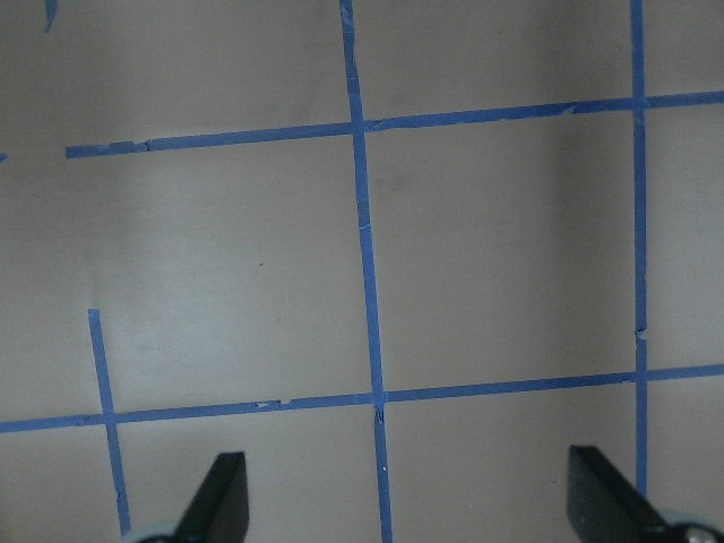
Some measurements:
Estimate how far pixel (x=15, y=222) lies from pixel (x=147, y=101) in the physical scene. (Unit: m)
0.159m.
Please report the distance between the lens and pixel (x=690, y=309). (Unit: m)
0.467m.
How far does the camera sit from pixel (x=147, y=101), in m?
0.443m.
